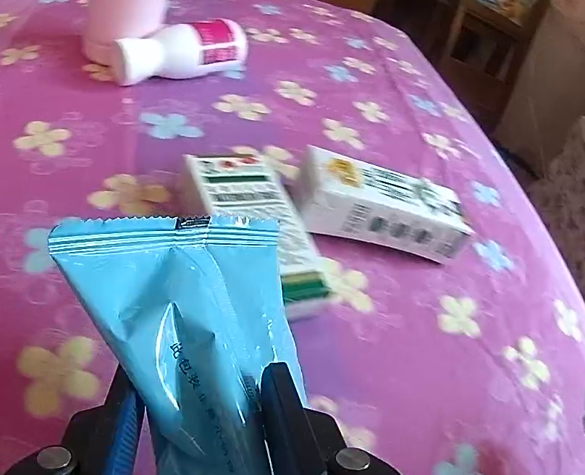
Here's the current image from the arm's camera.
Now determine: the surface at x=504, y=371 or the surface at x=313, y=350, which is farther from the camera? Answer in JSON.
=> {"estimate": "surface at x=504, y=371"}
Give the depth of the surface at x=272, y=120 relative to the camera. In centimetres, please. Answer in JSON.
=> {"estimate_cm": 35.6}
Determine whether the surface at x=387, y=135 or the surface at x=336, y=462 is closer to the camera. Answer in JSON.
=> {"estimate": "surface at x=336, y=462"}
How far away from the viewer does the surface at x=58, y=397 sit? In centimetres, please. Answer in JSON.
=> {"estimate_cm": 15.8}
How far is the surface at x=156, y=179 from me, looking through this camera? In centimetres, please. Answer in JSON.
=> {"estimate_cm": 26.4}
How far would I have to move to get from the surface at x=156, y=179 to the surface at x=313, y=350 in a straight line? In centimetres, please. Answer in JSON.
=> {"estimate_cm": 13.9}
